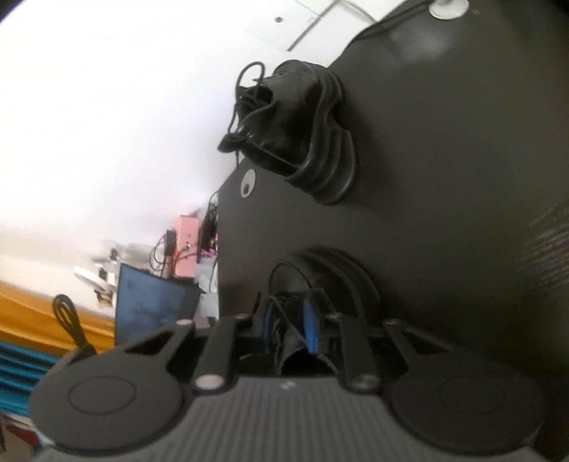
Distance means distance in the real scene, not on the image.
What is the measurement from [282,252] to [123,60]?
0.438m

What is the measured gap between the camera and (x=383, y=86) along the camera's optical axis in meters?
0.268

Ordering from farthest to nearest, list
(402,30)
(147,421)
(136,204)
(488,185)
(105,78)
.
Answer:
(136,204) → (105,78) → (402,30) → (488,185) → (147,421)

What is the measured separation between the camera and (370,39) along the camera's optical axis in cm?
29.1

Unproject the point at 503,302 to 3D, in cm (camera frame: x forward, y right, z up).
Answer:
(14.2, 16.0, -4.5)

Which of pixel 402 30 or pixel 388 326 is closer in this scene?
pixel 388 326

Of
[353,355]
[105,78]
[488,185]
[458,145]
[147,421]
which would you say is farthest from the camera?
[105,78]

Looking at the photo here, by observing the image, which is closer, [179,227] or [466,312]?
[466,312]

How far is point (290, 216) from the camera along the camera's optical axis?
0.384m

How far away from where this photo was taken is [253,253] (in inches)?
17.97

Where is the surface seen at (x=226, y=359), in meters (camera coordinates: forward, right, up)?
(0.065, -0.016, -0.032)

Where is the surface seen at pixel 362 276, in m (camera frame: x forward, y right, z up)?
(0.242, 0.073, -0.033)

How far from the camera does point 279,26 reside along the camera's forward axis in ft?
0.994

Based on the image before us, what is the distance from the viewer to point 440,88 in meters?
0.202

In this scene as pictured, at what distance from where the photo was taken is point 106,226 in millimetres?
798

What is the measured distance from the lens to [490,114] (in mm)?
159

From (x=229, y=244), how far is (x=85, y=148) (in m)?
0.435

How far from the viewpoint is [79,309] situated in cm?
111.6

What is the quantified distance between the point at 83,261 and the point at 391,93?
1.445 m

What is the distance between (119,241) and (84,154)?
1.692ft

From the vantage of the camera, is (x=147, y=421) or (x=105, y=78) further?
(x=105, y=78)

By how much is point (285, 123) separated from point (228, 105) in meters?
0.260

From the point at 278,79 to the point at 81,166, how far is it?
571 millimetres
